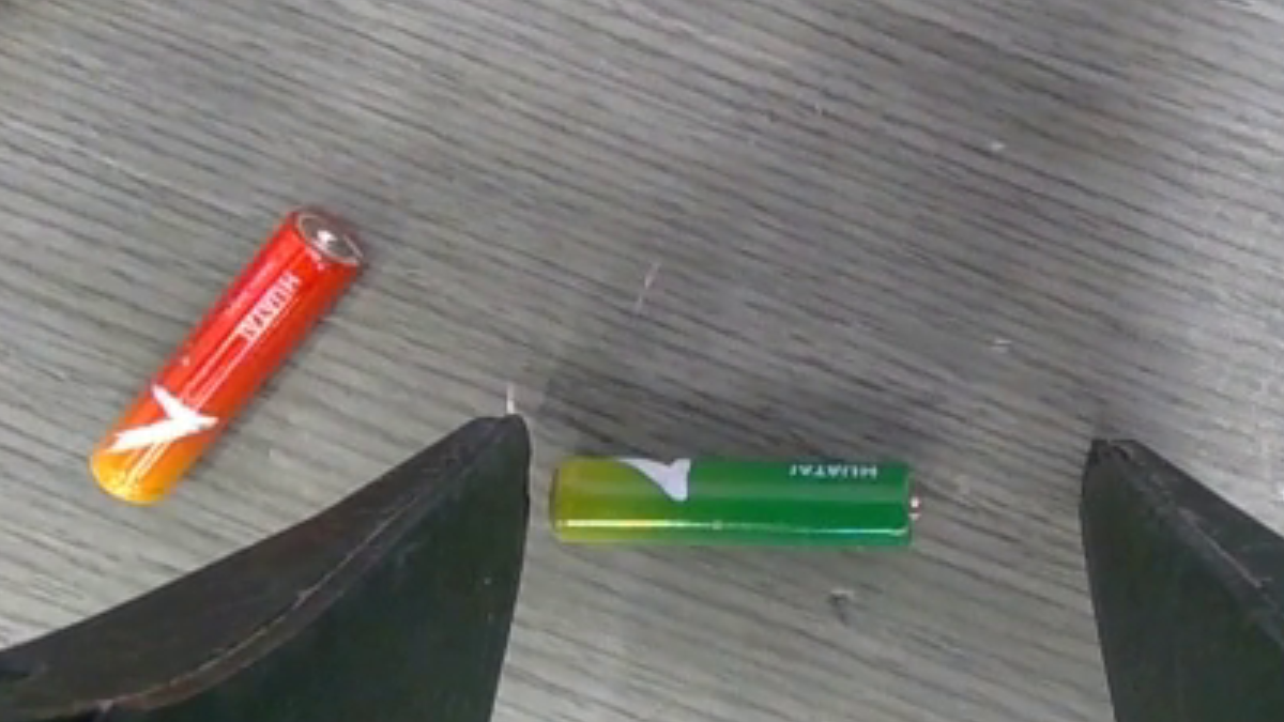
What is the real-world size of the green battery at its longest, in millimetres?
About 43 mm.

